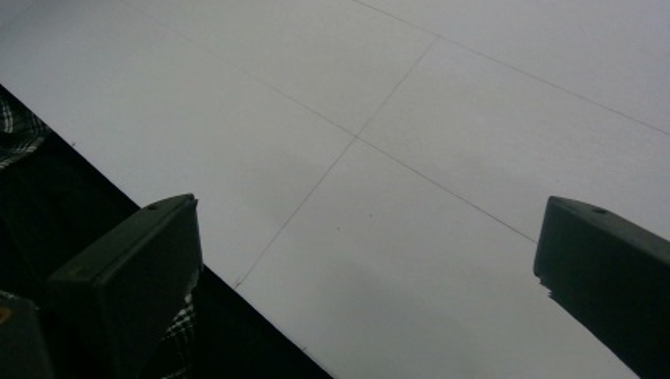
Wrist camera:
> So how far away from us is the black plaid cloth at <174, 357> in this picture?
17.2 centimeters.
